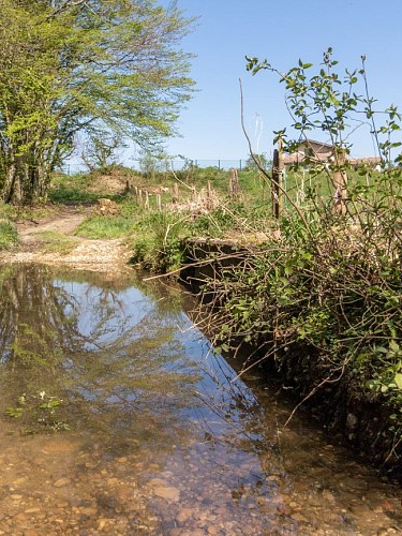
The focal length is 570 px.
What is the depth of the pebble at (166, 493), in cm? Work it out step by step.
Edges: (153, 493), (180, 494)
Physical size ≈ 15.9 cm
Size in pixels = √((180 - 153)² + (494 - 493)²) = 27 px
Distance = focal length × physical size / size in pixels = 570 × 15.9 / 27 = 335.7 cm
